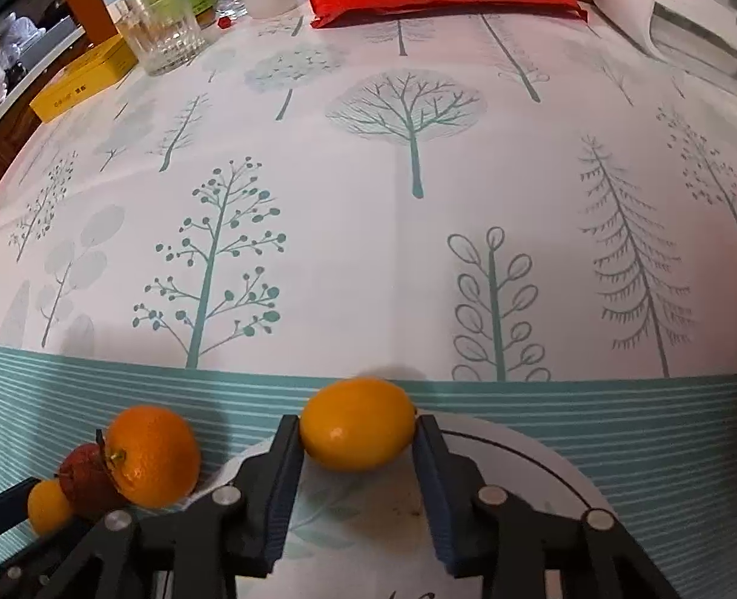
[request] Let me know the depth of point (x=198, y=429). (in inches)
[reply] about 5.2 in
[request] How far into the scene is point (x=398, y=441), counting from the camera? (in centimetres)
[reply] about 10.3 cm
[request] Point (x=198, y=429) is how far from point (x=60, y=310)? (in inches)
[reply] about 5.4 in
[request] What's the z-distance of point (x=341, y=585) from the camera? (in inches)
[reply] about 4.0 in
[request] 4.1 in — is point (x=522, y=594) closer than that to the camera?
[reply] yes
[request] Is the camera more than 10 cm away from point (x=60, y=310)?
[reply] yes
